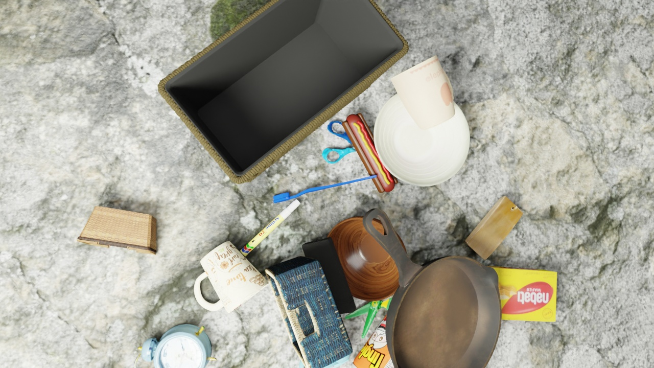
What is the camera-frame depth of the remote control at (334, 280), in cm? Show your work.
Opposite edges: (315, 240), (343, 313)
Actual size parallel to the image plane ≈ 13.4 cm
Apparent size = √((343 − 315)² + (313 − 240)²) = 78 px
Focal length ≈ 470 px
Distance from the camera = focal length × actual size / apparent size = 470 × 13.4 / 78 = 80.7 cm
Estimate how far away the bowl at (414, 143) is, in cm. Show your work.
Opposite edges: (373, 140), (470, 140)
Actual size parallel to the image plane ≈ 17.5 cm
Apparent size = 470 − 373 = 97 px
Distance from the camera = focal length × actual size / apparent size = 470 × 17.5 / 97 = 84.8 cm
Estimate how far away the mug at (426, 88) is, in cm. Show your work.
Opposite edges: (413, 66), (442, 123)
Actual size parallel to the image plane ≈ 10.8 cm
Apparent size = √((442 − 413)² + (123 − 66)²) = 64 px
Distance from the camera = focal length × actual size / apparent size = 470 × 10.8 / 64 = 79.3 cm
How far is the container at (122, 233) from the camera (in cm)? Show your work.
Opposite edges: (77, 238), (156, 251)
Actual size parallel to the image plane ≈ 13.1 cm
Apparent size = √((156 − 77)² + (251 − 238)²) = 80 px
Distance from the camera = focal length × actual size / apparent size = 470 × 13.1 / 80 = 77.0 cm
